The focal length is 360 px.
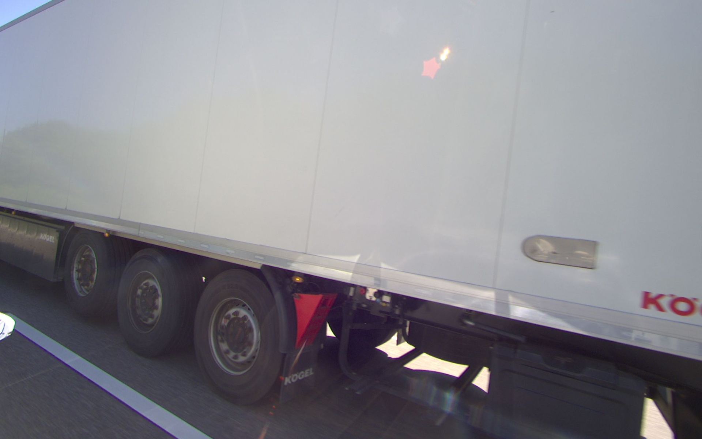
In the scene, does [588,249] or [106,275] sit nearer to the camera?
[588,249]

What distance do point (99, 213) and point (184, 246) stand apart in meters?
1.43

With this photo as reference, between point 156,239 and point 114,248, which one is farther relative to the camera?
point 114,248

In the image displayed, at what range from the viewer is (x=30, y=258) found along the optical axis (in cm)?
493

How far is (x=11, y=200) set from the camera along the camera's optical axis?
515 centimetres

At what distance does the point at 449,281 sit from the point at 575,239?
2.08 ft

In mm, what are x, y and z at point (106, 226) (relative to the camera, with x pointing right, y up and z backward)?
(-2621, 33, -3838)

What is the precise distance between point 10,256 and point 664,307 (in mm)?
7422

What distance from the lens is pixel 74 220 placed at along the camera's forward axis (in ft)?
14.0

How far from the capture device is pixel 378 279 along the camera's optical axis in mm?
2099

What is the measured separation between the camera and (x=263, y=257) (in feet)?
8.78

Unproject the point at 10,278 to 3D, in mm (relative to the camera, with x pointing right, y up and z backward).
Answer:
(-5692, -791, -6006)

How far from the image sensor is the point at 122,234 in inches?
144

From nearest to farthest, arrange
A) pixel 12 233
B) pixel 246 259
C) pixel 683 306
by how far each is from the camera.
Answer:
pixel 683 306 → pixel 246 259 → pixel 12 233

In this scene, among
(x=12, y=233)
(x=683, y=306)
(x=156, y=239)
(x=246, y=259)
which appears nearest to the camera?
(x=683, y=306)

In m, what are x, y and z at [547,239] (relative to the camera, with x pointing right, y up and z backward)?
(0.95, -0.05, -1.77)

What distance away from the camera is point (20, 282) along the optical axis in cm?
593

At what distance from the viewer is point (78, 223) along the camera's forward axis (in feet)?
13.7

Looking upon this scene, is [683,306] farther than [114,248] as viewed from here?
No

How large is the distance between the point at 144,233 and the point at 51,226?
3045mm

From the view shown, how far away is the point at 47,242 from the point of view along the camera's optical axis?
463 centimetres

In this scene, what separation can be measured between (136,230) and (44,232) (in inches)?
88.5

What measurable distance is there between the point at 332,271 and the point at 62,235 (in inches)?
158
